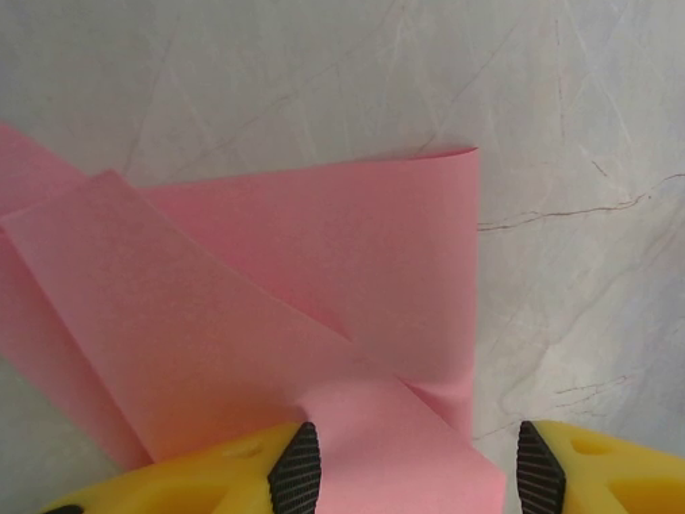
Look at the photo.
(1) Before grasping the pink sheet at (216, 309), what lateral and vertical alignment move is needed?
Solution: Left: 28 millimeters, up: 32 millimeters.
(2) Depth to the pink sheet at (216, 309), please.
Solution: 75 millimeters.
